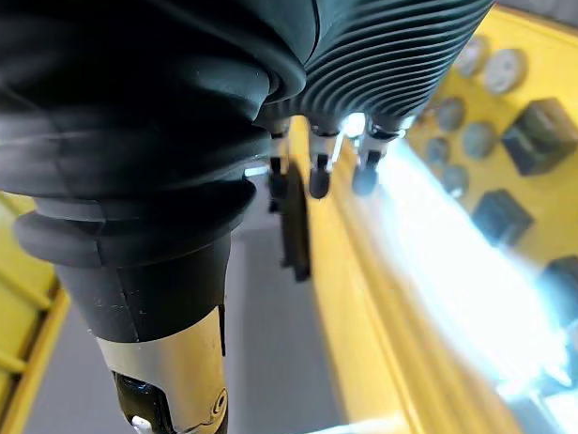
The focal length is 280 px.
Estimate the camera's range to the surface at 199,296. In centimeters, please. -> 7.5 cm.
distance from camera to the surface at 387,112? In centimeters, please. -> 11.2 cm.
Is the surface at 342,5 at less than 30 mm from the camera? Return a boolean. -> False
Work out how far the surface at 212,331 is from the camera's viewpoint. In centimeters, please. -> 8.6 cm.
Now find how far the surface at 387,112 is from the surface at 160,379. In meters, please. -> 0.121 m.
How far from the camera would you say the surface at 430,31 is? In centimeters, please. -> 7.9 cm.
